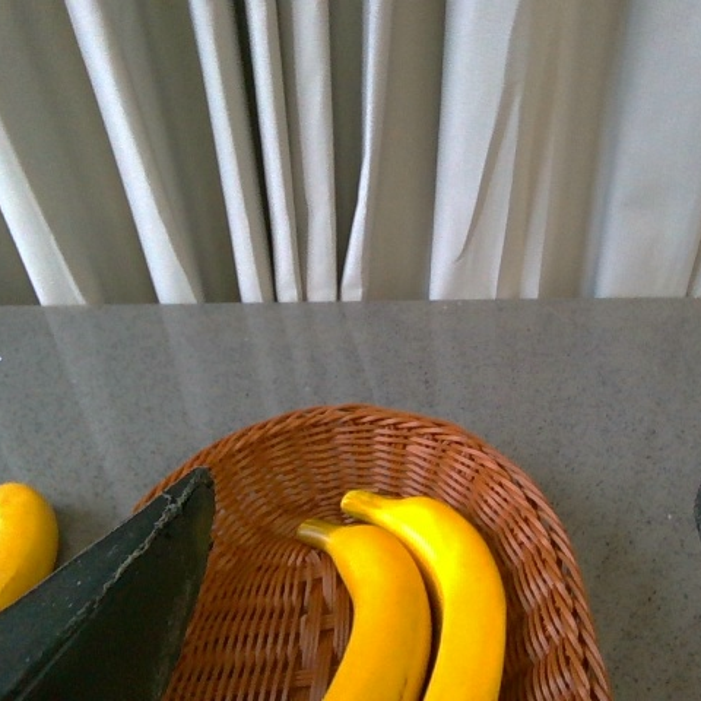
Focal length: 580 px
### How long is a straight line from the fingertips to the wicker basket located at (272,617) in inches?
Approximately 10.5 inches

### Left or right of the gripper: the banana located at (16,554)?
Left

### Figure out if the end effector must move up or down in its own image frame to point at the banana located at (16,554).
Down

### The banana located at (16,554): how far in front of the fingers, along the direction the hand points in inches?
Approximately 6.1 inches

